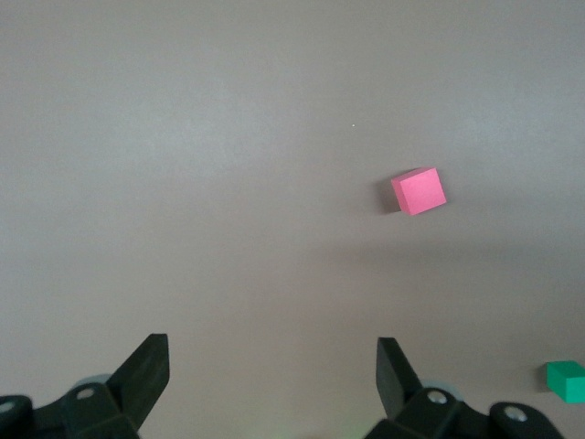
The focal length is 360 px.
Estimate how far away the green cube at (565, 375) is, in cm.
63.9
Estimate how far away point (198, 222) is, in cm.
64.1
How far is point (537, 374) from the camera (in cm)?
66.7
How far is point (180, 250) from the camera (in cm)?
65.1
